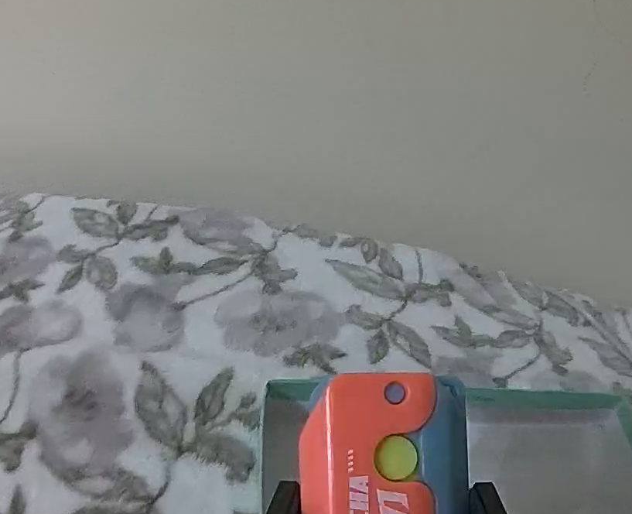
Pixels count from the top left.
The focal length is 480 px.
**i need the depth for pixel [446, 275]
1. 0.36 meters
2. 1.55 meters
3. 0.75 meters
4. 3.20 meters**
1.

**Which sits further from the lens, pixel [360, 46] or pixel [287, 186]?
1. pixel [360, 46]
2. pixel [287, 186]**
2.

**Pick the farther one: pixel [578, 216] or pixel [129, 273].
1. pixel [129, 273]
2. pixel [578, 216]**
2.

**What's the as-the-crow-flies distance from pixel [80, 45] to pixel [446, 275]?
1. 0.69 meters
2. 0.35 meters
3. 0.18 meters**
2.

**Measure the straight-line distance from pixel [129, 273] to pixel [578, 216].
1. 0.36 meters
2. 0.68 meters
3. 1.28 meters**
1.

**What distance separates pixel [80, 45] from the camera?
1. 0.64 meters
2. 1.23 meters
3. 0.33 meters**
3.

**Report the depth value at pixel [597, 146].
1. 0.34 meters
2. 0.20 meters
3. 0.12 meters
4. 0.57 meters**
1.

